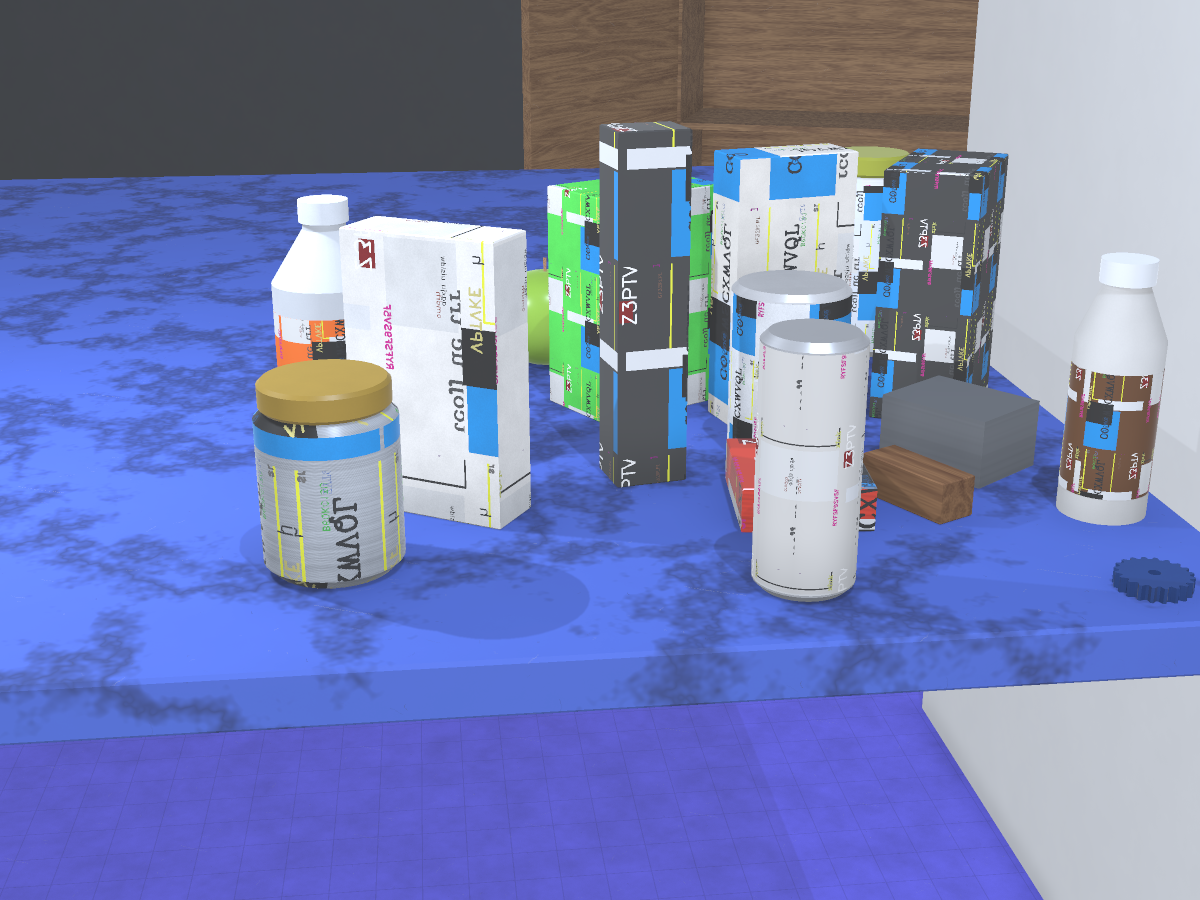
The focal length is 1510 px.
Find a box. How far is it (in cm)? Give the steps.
Location: (937, 269)
Edges: (933, 376), (947, 150)
Apparent span = √((947 - 933)² + (376 - 150)²) = 226 px
True span ≈ 15.5 cm
Depth = focal length · true span / apparent span = 1510 · 15.5 / 226 = 103.6 cm
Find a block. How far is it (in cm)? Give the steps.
Location: (920, 484)
Edges: (907, 510), (927, 457)
Apparent span = √((927 - 907)² + (510 - 457)²) = 57 px
True span ≈ 3.3 cm
Depth = focal length · true span / apparent span = 1510 · 3.3 / 57 = 87.4 cm
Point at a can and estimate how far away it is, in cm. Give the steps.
Location: (809, 458)
Edges: (805, 601), (815, 319)
Apparent span = √((815 - 805)² + (601 - 319)²) = 282 px
True span ≈ 13.9 cm
Depth = focal length · true span / apparent span = 1510 · 13.9 / 282 = 74.4 cm
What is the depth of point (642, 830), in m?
2.055
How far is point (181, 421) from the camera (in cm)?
102.1
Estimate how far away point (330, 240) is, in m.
0.894
